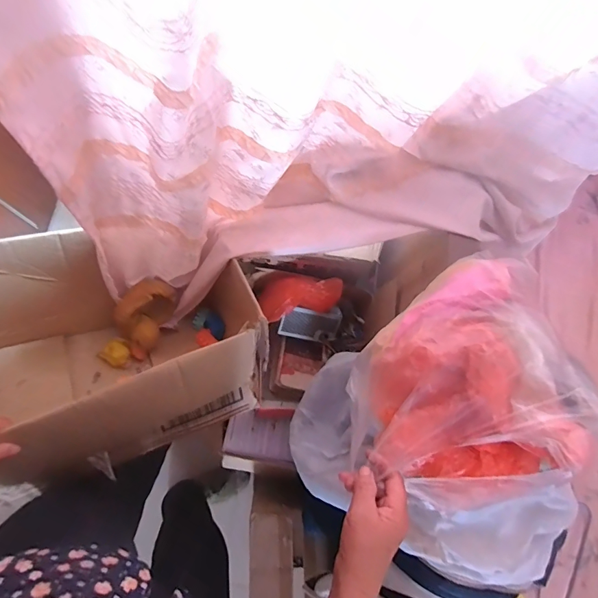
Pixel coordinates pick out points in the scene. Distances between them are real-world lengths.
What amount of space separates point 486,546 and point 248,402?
0.46 metres

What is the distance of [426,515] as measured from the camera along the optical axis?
0.53 meters

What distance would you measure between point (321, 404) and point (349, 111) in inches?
21.34

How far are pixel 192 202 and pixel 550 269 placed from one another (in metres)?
0.75

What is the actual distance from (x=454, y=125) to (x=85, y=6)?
0.55 metres

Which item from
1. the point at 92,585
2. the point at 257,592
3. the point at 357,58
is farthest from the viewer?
the point at 257,592

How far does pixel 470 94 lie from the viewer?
629 mm

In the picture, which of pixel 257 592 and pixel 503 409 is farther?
pixel 257 592

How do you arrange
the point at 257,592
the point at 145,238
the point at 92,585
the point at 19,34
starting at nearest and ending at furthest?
the point at 92,585
the point at 19,34
the point at 145,238
the point at 257,592

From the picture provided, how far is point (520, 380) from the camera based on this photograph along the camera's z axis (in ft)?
1.38

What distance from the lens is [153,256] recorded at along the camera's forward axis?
0.82 metres

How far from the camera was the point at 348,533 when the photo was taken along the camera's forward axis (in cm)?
40.2

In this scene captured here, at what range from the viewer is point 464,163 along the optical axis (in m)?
0.69

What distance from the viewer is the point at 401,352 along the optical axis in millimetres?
467

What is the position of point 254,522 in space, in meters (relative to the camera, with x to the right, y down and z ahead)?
(-0.101, 0.503, 0.900)

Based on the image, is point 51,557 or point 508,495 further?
point 508,495

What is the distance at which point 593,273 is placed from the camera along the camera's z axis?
861 millimetres

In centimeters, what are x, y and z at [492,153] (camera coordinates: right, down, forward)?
(33.3, -25.1, 68.0)

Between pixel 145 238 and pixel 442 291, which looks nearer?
pixel 442 291

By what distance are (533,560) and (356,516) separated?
0.33 m

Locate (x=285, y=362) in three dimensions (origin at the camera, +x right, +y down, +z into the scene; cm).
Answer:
(-3.5, 16.8, 105.3)

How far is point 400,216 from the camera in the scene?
2.271ft

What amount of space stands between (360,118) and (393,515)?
1.968ft
